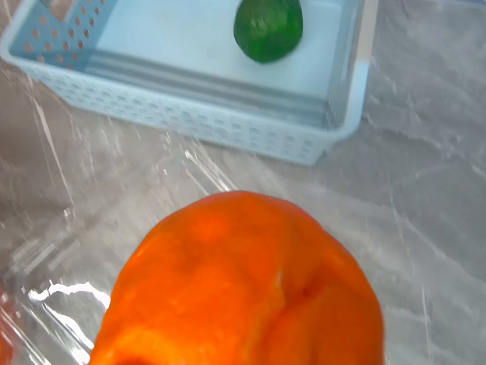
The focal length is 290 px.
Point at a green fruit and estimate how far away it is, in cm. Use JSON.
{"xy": [267, 20], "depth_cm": 27.8}
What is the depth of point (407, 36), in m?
0.33
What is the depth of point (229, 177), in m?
0.29
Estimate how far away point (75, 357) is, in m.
0.25
